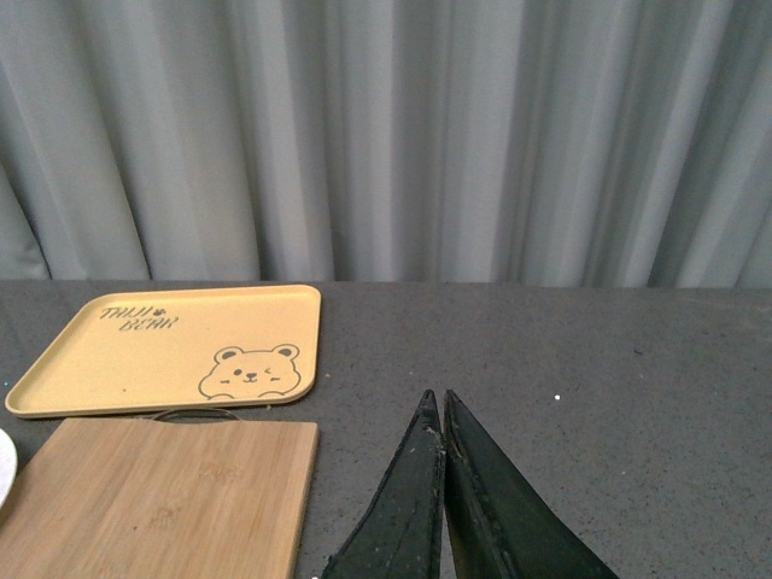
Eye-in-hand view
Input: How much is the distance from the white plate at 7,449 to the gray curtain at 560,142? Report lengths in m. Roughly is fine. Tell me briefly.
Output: 0.68 m or so.
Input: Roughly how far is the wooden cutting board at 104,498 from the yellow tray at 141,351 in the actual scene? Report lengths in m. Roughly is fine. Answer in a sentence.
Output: It comes to 0.22 m.
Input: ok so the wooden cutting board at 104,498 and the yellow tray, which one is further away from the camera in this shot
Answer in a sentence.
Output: The more distant is the yellow tray.
